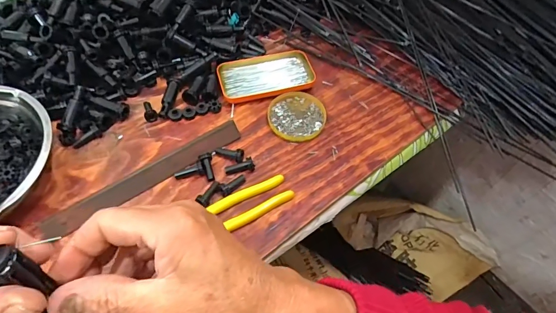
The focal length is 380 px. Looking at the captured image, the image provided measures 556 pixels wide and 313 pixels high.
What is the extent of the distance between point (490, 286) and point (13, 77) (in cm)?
133.6

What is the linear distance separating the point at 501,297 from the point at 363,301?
1.187 m

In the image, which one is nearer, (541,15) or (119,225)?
(119,225)

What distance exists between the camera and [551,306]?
1059 mm

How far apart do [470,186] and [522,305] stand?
42.0 cm

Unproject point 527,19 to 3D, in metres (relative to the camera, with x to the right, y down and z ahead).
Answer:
(0.369, -0.203, 0.559)

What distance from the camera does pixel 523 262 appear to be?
1046mm

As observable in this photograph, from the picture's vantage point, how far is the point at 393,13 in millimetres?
620

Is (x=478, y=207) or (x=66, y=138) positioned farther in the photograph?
(x=478, y=207)

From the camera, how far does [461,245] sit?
1.110 metres

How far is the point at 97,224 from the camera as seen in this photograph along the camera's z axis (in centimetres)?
21.3

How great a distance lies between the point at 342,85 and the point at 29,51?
46.3 centimetres

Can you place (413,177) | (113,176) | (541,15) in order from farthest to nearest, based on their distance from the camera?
(413,177) → (541,15) → (113,176)

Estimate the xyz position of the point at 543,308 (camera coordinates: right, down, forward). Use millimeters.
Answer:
(769, 439, 1094)

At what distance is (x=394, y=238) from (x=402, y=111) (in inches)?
28.98

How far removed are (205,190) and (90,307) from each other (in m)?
0.277

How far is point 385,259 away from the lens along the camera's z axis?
44.64 inches

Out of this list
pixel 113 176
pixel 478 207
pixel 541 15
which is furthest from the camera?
pixel 478 207

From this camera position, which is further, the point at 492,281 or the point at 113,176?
the point at 492,281

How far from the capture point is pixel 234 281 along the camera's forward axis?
0.694ft

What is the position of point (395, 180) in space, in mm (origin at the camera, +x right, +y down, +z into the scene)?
(405, 84, 1301)

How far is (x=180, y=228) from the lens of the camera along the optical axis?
20.9cm

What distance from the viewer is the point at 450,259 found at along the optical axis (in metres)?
1.158
